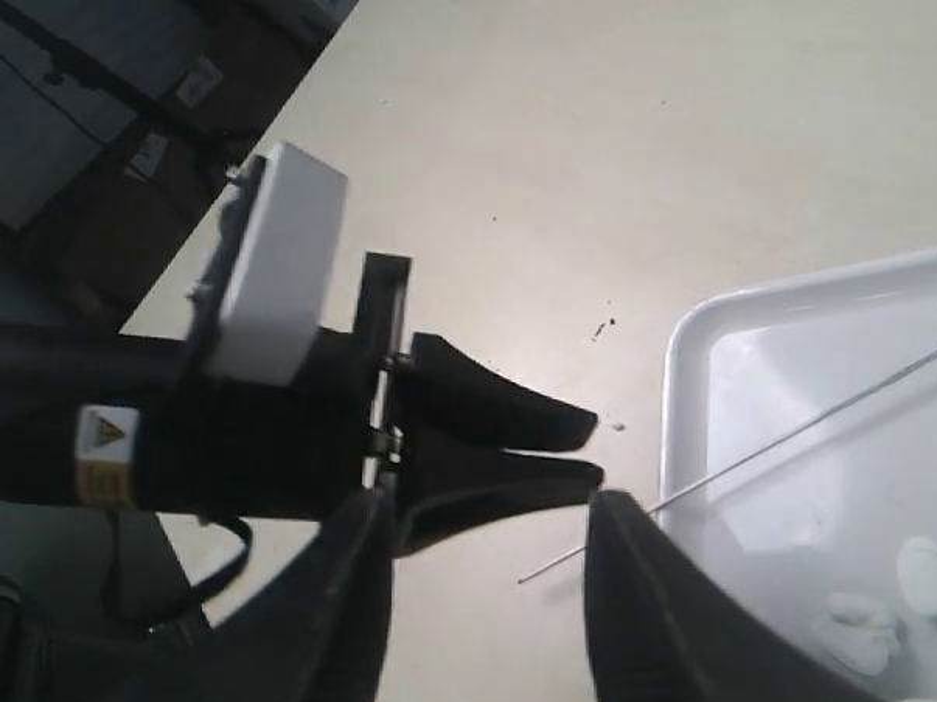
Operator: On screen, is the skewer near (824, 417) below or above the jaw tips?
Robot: above
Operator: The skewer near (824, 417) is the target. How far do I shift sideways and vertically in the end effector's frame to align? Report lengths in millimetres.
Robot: right 144, then down 74
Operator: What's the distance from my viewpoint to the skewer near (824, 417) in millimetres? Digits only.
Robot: 330
